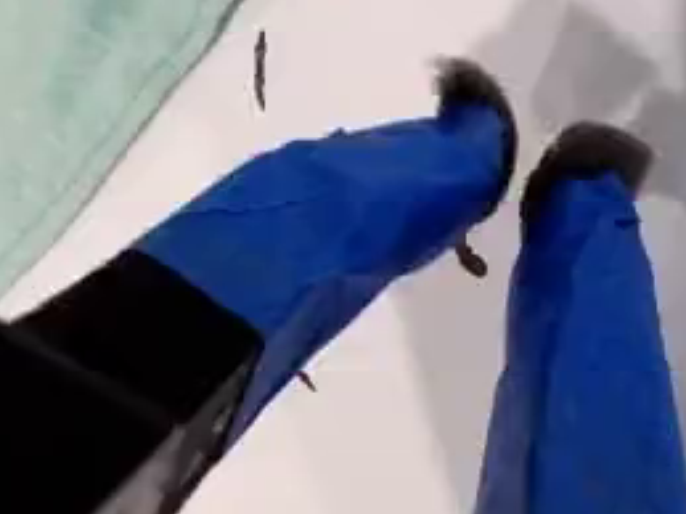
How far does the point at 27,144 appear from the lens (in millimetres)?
208

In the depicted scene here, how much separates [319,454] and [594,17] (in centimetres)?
7.3

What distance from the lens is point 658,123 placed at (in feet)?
0.468

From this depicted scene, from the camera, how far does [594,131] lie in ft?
0.479

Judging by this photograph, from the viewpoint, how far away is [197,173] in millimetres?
188

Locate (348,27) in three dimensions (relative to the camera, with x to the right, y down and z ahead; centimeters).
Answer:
(0.1, -2.9, 16.7)

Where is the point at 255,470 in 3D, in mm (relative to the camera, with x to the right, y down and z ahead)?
(-12, 31, 191)

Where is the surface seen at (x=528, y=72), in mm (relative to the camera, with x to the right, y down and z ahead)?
(22, -22, 152)

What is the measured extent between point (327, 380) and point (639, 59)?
64 millimetres

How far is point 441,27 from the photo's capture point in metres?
0.158

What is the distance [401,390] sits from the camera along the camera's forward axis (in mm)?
172

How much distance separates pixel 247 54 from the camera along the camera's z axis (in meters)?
0.178

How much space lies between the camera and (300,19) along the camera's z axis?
0.172 metres

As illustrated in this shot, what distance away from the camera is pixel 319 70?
0.171m
